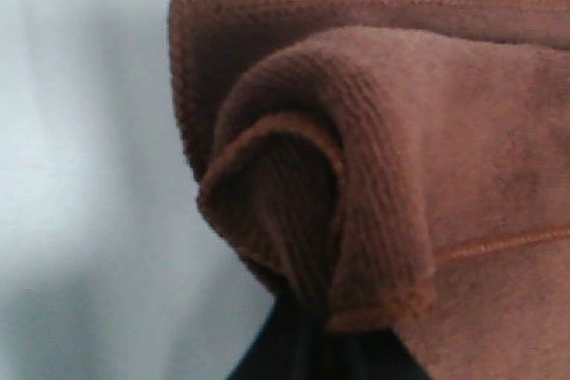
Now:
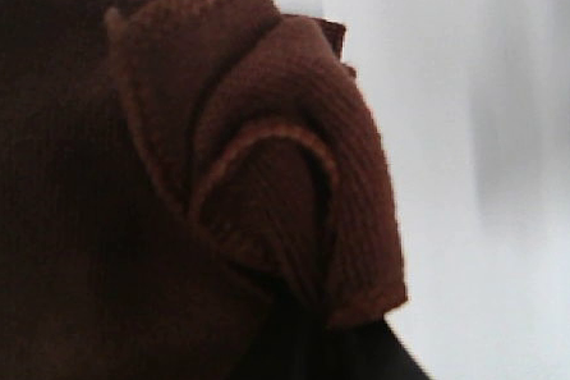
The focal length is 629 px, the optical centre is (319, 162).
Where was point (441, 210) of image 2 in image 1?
out of view
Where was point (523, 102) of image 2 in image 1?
out of view
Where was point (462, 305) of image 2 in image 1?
out of view
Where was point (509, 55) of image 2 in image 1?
out of view
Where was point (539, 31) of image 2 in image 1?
out of view
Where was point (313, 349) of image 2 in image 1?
on the gripper
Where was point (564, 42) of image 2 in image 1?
out of view
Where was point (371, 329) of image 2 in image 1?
on the gripper
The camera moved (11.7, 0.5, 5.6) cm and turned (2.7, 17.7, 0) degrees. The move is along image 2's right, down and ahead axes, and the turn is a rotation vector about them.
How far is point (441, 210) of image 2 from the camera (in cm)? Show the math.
In image 1: out of view, so can't triangulate
Estimated depth ≈ 27.0 cm
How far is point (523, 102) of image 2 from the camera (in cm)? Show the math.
In image 1: out of view, so can't triangulate
Estimated depth ≈ 30.3 cm
